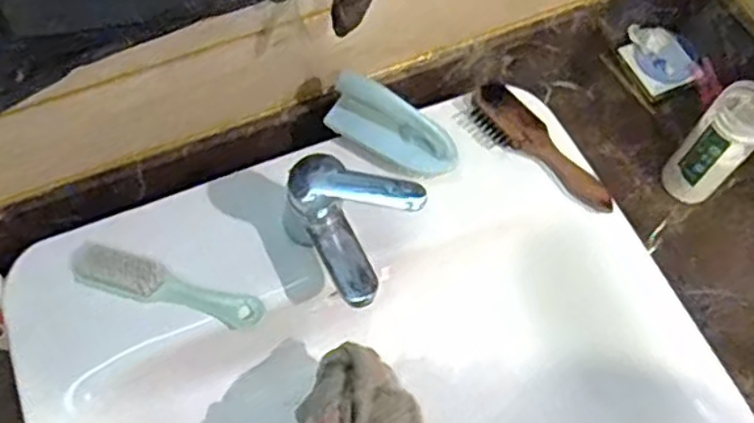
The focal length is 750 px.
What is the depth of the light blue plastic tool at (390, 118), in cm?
68.1
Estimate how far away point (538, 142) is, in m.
0.701
